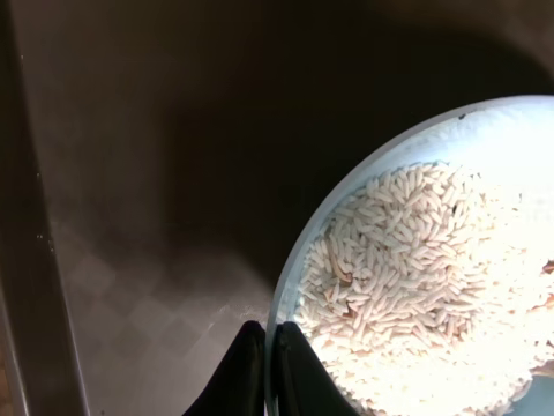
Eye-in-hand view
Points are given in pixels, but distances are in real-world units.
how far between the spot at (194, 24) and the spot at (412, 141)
Around 0.078 m.

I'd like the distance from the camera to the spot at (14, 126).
Around 0.120 m.

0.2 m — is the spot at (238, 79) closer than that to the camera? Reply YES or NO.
YES.

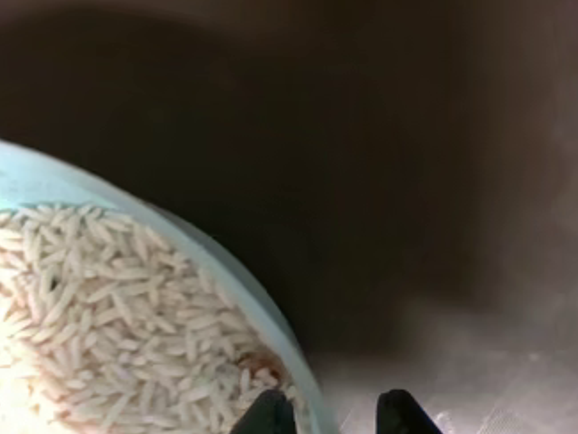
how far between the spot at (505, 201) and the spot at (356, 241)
Around 0.030 m.

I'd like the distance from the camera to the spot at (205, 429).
Around 0.107 m.

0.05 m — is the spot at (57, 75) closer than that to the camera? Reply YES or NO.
NO.

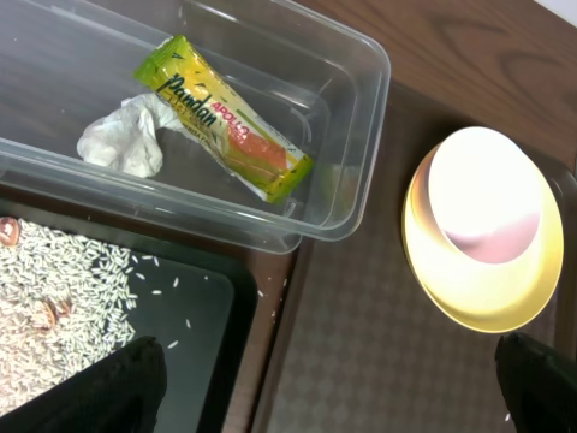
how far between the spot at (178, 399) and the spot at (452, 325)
Around 0.237 m.

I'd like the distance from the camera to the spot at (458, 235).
Around 0.352 m.

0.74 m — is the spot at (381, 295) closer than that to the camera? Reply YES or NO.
YES.

